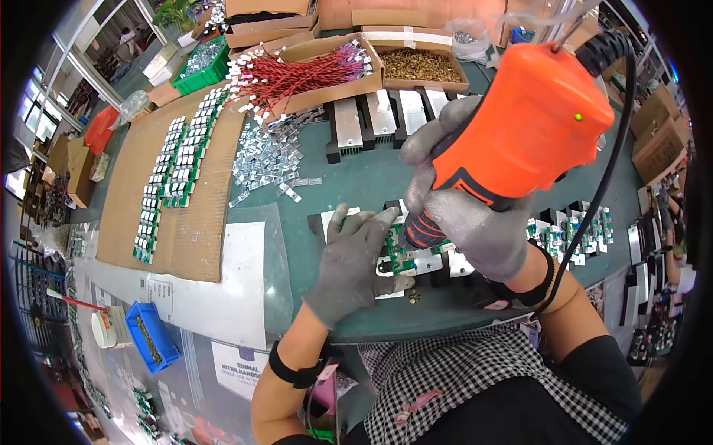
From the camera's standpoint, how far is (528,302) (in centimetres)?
18.2

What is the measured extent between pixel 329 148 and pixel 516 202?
0.316m

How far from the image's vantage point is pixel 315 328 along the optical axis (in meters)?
0.236

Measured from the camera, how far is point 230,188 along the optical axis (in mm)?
404

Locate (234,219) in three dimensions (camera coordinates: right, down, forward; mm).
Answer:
(-221, 11, 389)

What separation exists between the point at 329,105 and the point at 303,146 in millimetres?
94

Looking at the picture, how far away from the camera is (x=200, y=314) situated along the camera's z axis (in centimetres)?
32.7

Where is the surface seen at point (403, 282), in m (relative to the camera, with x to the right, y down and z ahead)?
(0.064, 0.087, 0.276)

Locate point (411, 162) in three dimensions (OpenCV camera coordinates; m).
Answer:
(0.035, -0.030, 0.130)

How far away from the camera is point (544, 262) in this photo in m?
0.162

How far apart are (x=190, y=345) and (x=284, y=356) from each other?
268mm

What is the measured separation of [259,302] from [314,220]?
166 millimetres

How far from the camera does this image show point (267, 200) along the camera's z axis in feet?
1.276

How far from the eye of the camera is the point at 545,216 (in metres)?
0.333

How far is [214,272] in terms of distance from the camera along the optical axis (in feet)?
1.142

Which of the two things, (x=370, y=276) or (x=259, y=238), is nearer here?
(x=370, y=276)

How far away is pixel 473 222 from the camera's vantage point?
9.6 centimetres

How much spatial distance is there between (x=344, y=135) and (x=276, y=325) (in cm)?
33.9

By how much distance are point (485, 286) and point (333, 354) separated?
223 mm
